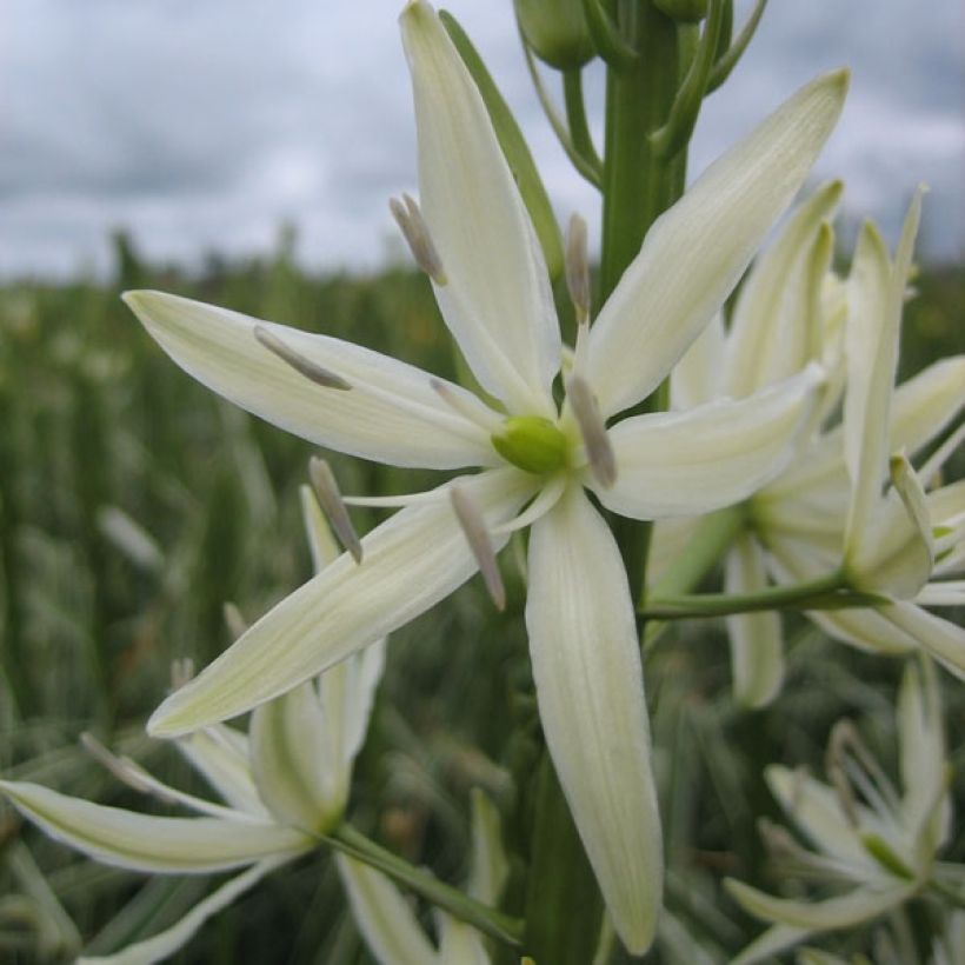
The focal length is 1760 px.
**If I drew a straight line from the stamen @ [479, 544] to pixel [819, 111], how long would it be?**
4.0 cm.

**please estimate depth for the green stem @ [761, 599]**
14.0 cm.

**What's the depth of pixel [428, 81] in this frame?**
13.3 cm.

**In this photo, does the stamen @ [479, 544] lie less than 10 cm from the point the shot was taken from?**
No.

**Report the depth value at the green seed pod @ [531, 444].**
13.6 cm.

